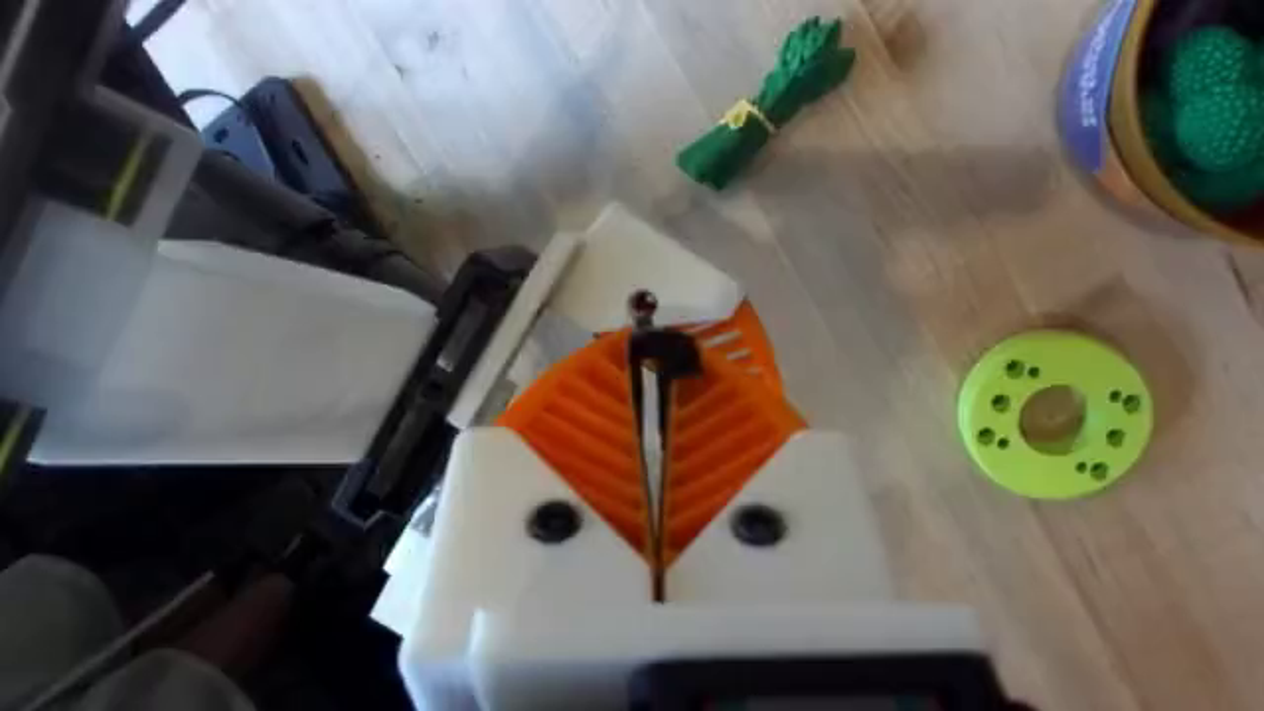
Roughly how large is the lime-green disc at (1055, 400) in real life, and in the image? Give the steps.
Actual size ~ 8.8 cm
Endpoints: (1055, 330), (1055, 498)
Size in pixels = 498 - 330 = 168 px
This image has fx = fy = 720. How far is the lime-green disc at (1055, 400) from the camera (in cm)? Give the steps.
Depth = focal length * actual size / size in pixels = 720 * 8.8 / 168 = 37.7 cm
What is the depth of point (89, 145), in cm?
13.4
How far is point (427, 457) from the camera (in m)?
0.237
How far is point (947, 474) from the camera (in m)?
0.402
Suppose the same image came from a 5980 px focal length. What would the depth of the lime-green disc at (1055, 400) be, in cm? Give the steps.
Depth = focal length * actual size / size in pixels = 5980 * 8.8 / 168 = 313.2 cm
